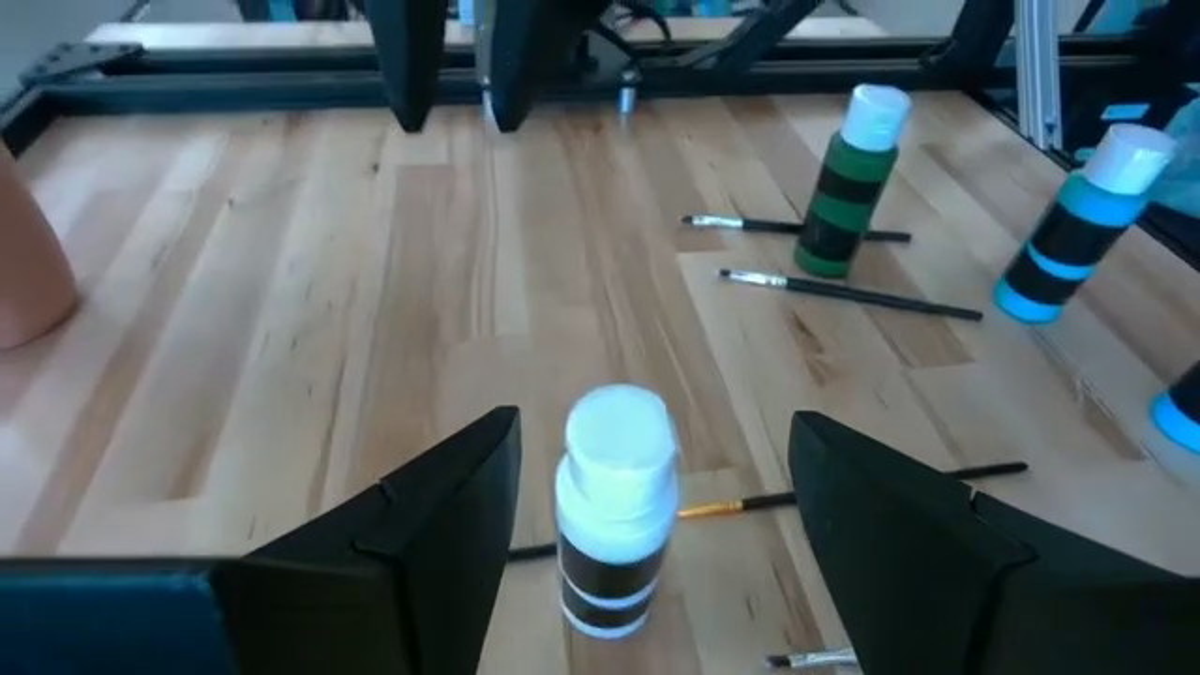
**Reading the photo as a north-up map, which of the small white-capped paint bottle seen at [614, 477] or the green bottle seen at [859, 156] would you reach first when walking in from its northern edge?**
the green bottle

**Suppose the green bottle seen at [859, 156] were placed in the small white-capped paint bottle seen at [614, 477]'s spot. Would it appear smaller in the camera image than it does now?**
no

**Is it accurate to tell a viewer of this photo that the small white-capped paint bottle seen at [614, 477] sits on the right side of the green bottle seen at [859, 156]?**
no

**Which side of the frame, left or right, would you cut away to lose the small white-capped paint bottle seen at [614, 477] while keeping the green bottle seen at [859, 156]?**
left

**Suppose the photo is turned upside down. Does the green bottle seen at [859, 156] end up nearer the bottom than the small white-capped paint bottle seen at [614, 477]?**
yes

